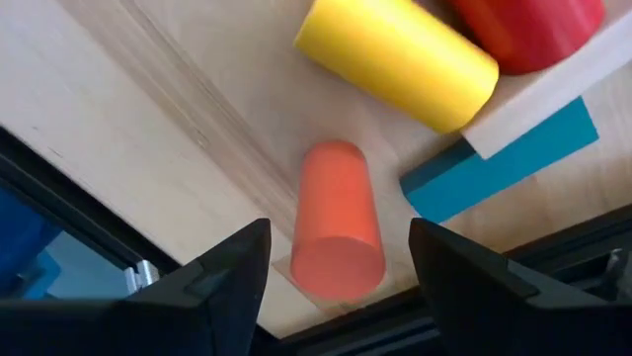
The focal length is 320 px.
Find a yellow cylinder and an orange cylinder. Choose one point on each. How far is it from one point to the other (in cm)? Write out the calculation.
Yellow cylinder: pixel (401, 49), depth ~ 8.7 cm
Orange cylinder: pixel (336, 222), depth ~ 9.4 cm
Difference across the image ~ 5.1 cm
Depth difference = 9.4 - 8.7 = 0.7 cm
Total distance = sqrt(difference across the image**2 + depth difference**2) = sqrt(5.1**2 + 0.7**2) = 5.1 cm
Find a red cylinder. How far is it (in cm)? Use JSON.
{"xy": [534, 24], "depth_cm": 8.5}
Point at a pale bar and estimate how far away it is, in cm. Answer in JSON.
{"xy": [553, 89], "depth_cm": 9.3}
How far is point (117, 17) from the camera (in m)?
0.113
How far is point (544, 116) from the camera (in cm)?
9.7
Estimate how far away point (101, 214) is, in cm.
16.7
